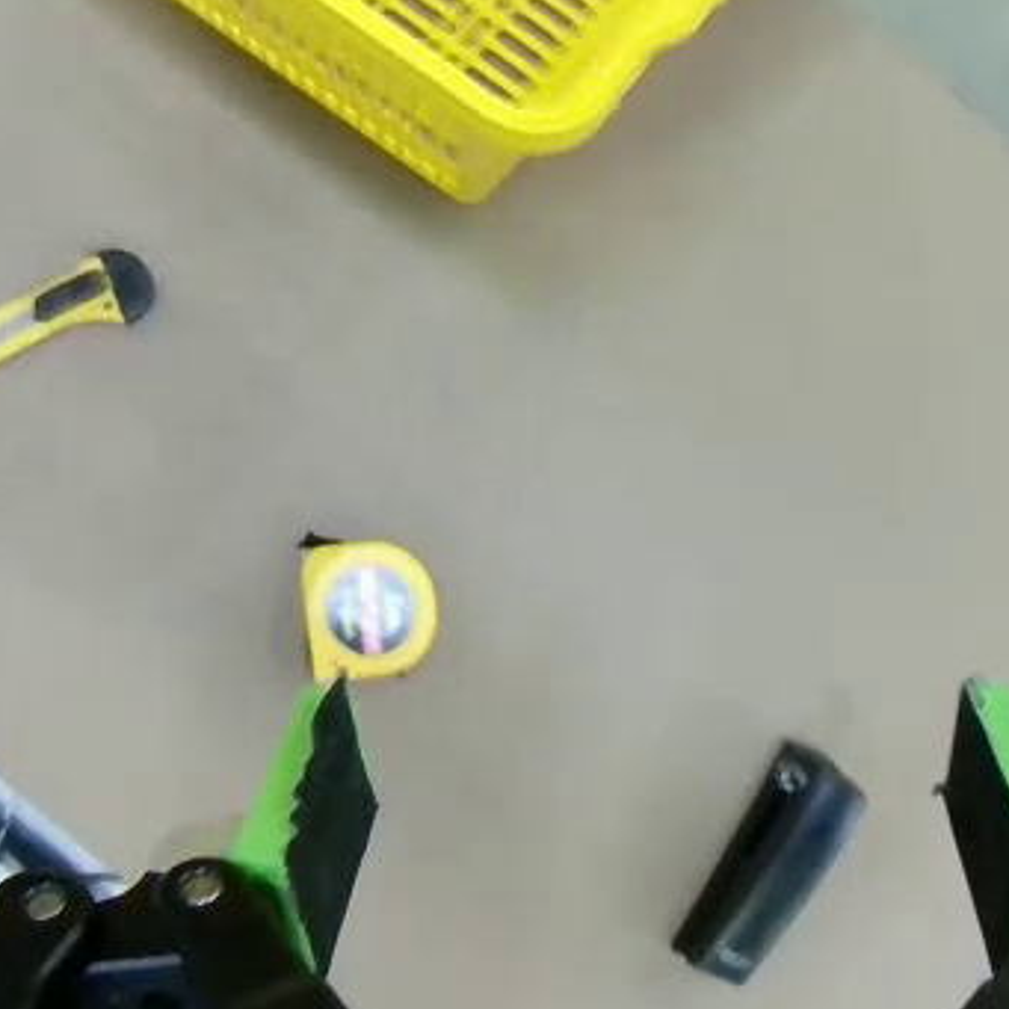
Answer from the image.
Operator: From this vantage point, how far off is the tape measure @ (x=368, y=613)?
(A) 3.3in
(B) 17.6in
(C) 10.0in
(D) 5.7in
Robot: B
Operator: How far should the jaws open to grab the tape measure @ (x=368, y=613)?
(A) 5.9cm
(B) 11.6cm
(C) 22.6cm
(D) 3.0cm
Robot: A
